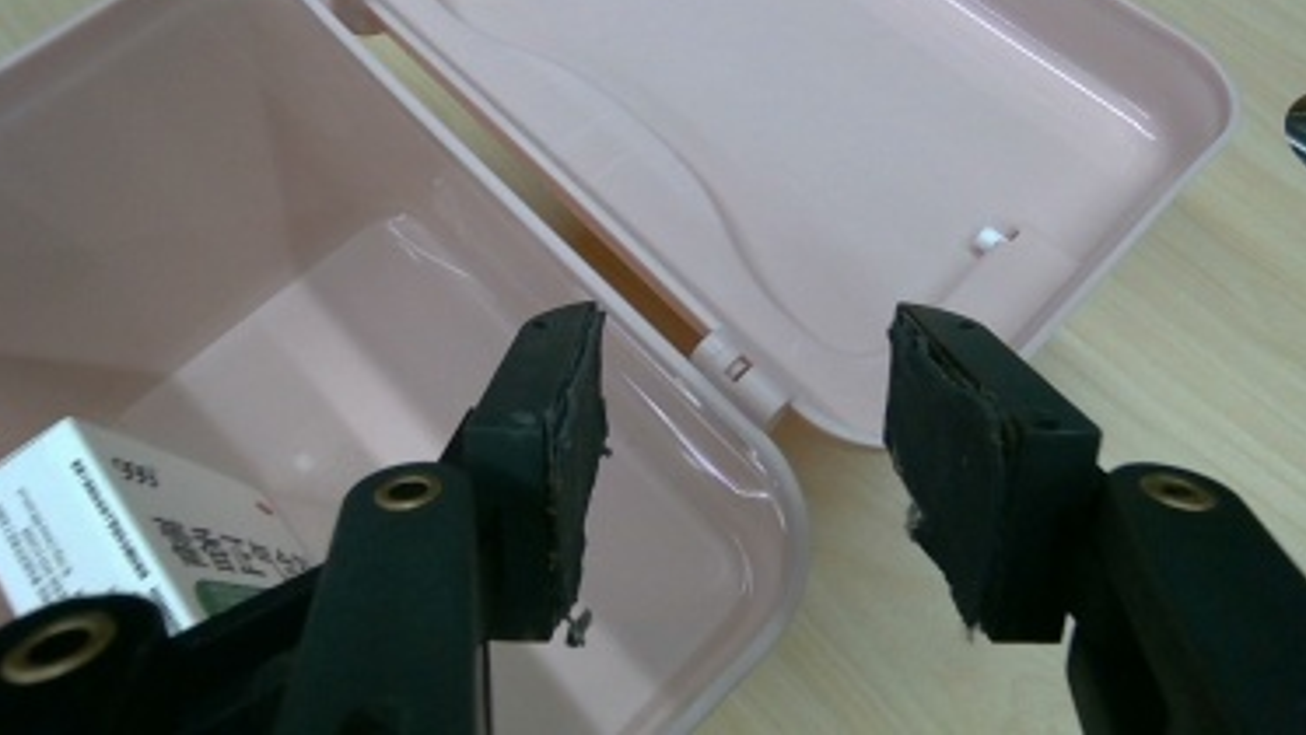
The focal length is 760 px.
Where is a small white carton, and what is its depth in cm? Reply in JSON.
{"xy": [106, 533], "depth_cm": 17.0}
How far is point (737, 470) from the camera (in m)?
0.151
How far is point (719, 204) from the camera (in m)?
0.191
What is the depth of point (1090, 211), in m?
0.197
